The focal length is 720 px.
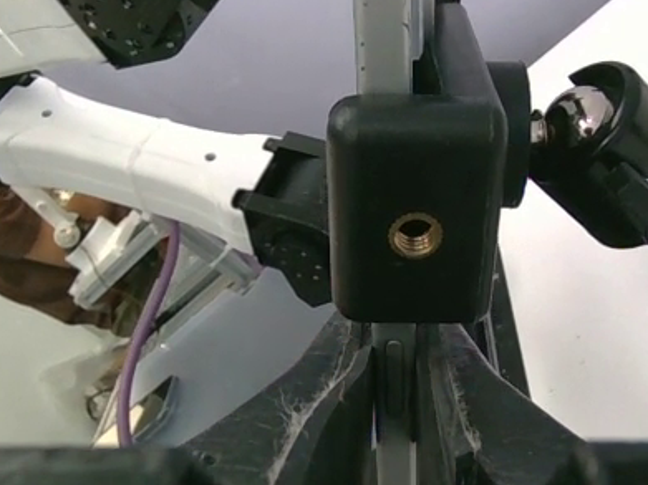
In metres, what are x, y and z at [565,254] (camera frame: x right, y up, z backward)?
(0.151, -0.007, -0.431)

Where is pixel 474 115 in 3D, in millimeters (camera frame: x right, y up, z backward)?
(20, 17, -92)

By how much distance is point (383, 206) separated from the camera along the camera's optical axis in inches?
3.87

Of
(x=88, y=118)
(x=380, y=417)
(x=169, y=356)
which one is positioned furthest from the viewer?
(x=169, y=356)

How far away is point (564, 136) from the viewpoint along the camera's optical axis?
145mm

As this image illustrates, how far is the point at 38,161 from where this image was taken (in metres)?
0.489

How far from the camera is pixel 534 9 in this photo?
657mm

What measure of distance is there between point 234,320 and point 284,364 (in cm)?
18.5

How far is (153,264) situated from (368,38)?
145.9 cm

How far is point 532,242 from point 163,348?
61.5 centimetres

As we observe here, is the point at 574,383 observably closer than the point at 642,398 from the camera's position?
No

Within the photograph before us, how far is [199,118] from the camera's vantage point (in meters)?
0.753

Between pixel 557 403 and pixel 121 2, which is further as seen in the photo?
pixel 557 403

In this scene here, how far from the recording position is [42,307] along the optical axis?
5.601 feet

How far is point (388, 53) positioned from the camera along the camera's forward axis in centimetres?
9.7

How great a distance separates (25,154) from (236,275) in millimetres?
371

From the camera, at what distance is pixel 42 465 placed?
0.114ft

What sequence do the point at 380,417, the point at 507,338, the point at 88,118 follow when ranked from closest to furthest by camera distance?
1. the point at 380,417
2. the point at 507,338
3. the point at 88,118

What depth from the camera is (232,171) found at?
451 millimetres

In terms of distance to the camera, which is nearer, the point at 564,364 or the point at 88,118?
the point at 564,364

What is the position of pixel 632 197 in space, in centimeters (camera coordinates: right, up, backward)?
(6.5, 0.9, -14.3)

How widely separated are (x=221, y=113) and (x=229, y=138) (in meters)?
0.292

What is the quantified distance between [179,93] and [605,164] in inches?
25.29
